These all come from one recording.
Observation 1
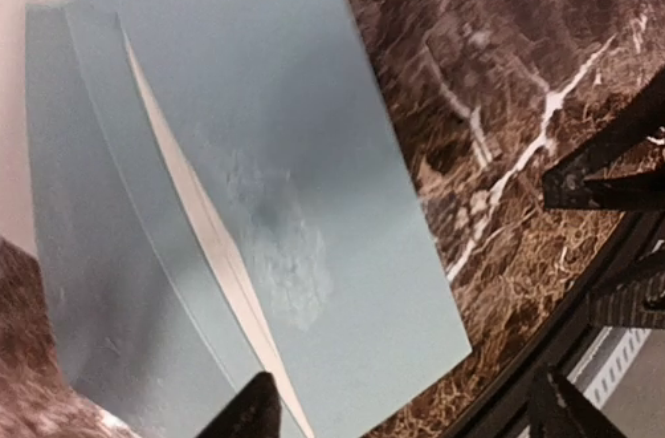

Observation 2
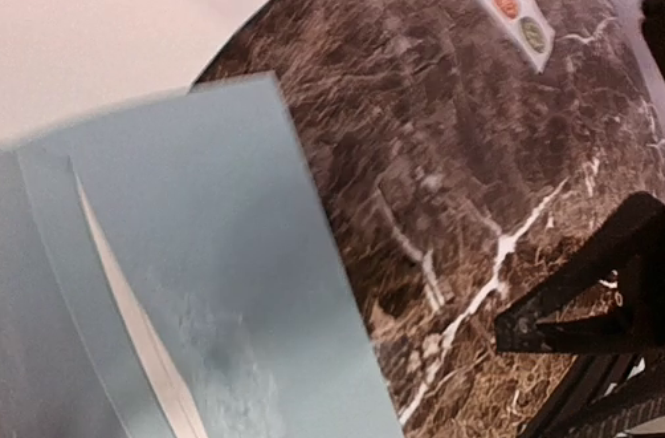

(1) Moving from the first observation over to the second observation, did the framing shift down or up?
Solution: up
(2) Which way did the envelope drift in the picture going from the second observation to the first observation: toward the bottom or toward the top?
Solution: toward the top
